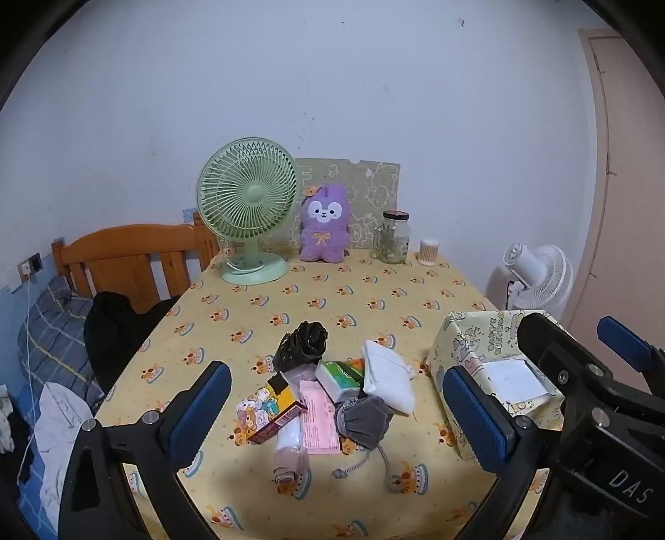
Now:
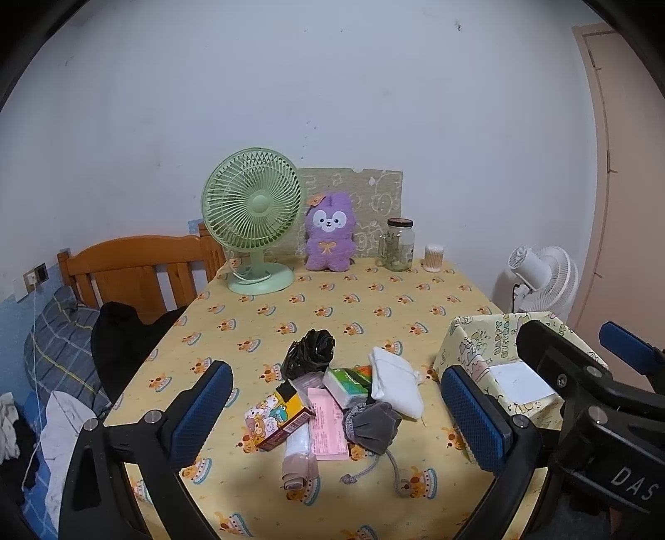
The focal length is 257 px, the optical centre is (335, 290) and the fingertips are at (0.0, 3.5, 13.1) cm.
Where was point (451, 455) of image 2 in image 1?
[442, 451]
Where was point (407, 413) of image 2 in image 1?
[398, 408]
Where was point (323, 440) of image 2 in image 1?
[314, 434]
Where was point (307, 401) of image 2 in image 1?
[298, 394]
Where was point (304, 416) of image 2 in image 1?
[296, 409]
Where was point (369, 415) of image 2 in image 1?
[360, 409]
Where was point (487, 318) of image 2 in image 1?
[481, 314]
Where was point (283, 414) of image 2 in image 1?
[275, 407]
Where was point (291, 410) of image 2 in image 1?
[283, 403]
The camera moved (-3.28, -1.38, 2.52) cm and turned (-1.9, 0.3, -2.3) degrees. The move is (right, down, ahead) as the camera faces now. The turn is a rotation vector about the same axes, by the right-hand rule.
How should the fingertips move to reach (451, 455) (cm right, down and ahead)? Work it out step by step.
In image 1: (442, 451)
Lens distortion: too large to triangulate
Depth ≈ 21.9 cm
Right of the camera ≈ 12.8 cm
Down from the camera ≈ 18.2 cm
Offset = (right, down, depth) − fingertips = (12.8, 18.2, 21.9) − (0.0, 3.5, 13.1) = (12.8, 14.7, 8.8) cm
Between the fingers? no
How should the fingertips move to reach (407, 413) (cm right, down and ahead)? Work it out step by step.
In image 1: (398, 408)
Lens distortion: too large to triangulate
Depth ≈ 26.1 cm
Right of the camera ≈ 8.2 cm
Down from the camera ≈ 14.1 cm
Offset = (right, down, depth) − fingertips = (8.2, 14.1, 26.1) − (0.0, 3.5, 13.1) = (8.2, 10.6, 13.0) cm
Between the fingers? no
